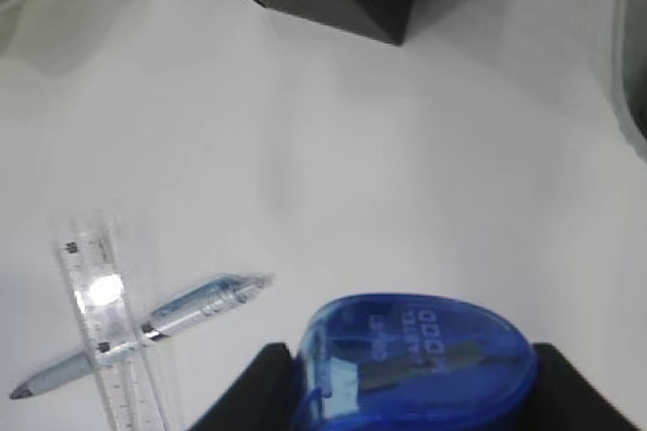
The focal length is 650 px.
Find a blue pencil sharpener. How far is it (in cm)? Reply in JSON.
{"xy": [412, 399], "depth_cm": 9.8}
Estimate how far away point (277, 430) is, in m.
0.098
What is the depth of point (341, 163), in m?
0.304
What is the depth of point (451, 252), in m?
0.294
